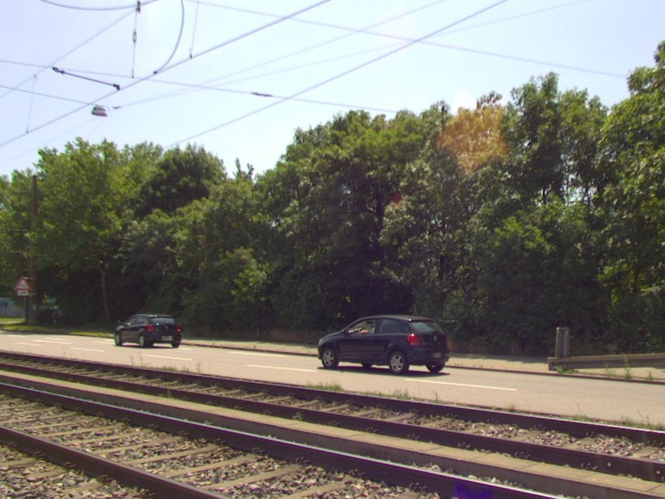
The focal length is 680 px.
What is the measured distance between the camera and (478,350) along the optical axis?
15432mm

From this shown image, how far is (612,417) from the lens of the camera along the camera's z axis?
9711mm

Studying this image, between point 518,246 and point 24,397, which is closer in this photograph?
point 24,397

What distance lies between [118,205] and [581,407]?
156 feet

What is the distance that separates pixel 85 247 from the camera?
1955 inches

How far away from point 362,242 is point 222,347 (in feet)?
30.4

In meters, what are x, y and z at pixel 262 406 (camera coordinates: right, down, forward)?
(-1.12, 2.47, 10.94)

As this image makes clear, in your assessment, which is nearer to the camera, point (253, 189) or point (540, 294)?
point (540, 294)

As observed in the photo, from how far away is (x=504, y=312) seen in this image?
22653mm

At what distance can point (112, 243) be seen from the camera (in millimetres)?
50891

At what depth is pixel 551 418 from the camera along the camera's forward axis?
383 inches

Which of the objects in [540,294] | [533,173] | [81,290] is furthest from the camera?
[81,290]

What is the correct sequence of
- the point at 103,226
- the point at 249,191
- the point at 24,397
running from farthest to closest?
the point at 103,226 → the point at 249,191 → the point at 24,397

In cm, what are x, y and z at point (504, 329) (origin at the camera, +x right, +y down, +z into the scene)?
(590, 267, 2269)

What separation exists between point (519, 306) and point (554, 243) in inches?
90.8

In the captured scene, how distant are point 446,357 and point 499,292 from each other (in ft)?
24.6

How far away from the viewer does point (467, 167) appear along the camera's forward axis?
27.7 meters

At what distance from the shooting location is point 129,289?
4833cm

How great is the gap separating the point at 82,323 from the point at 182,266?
2044 centimetres

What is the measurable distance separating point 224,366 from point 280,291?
11621 millimetres

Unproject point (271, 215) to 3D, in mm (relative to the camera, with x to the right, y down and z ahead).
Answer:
(-3352, -1841, 38530)

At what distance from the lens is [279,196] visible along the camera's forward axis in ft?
124

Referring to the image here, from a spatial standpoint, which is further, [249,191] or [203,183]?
[203,183]
